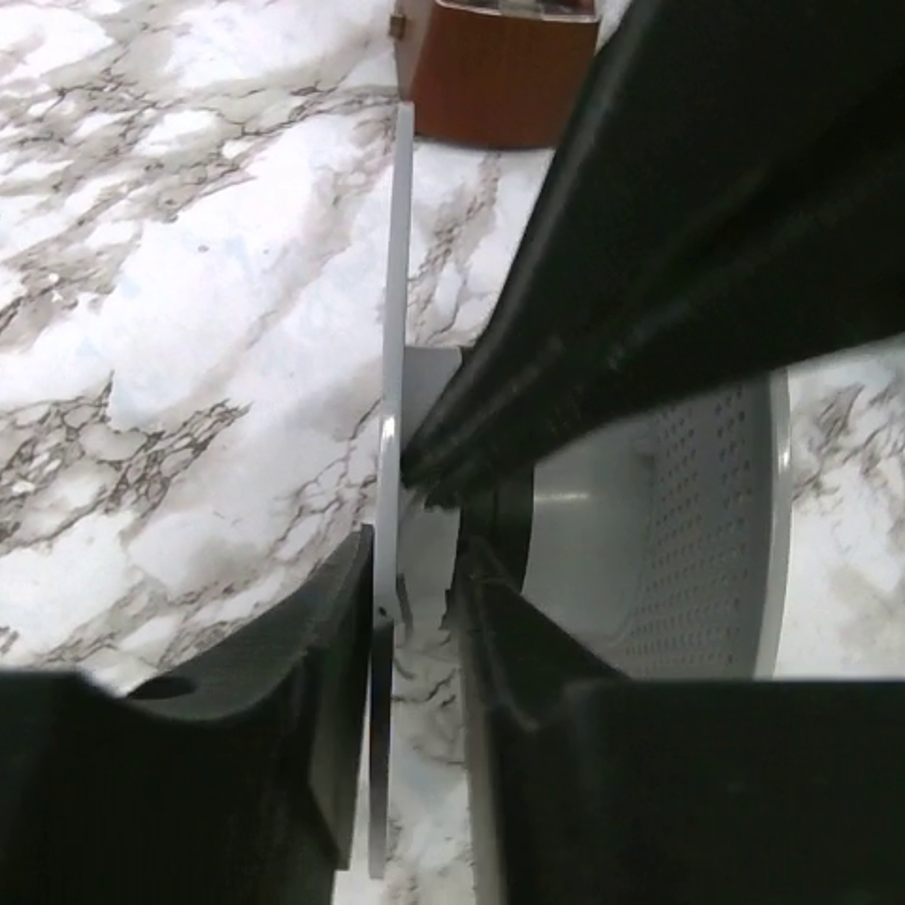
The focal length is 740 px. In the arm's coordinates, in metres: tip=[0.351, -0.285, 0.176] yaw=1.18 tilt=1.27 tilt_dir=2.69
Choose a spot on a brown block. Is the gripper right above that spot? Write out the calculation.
Brown block: pixel (491, 66)
Going straight down, the gripper lands at: (416, 554)
Offset right in the image ≈ 0.046 m
Offset up in the image ≈ 0.262 m
Image right, in the arm's axes = (cos(yaw), sin(yaw)) = (cos(1.18), sin(1.18)) = (0.381, 0.925)
Image up, in the arm's axes = (-sin(yaw), cos(yaw)) = (-0.925, 0.381)
Move = offset right × image right + offset up × image up = 0.046 × (0.381, 0.925) + 0.262 × (-0.925, 0.381) = (-0.225, 0.142) m
Target = tip + move = (0.351, -0.285) + (-0.225, 0.142) = (0.126, -0.143) m
Length of the move = √((-0.225)² + 0.142²) = 0.266 m
Lined up (within 0.02 m)? 0.266 ≥ 0.02, so no
